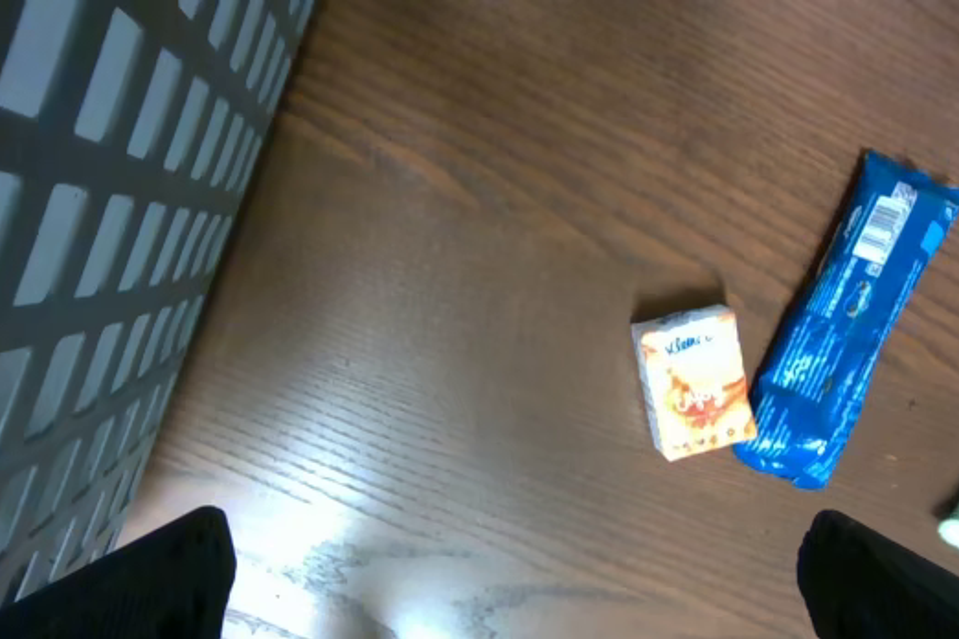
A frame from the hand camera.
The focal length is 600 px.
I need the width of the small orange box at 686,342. approximately 0.055 meters
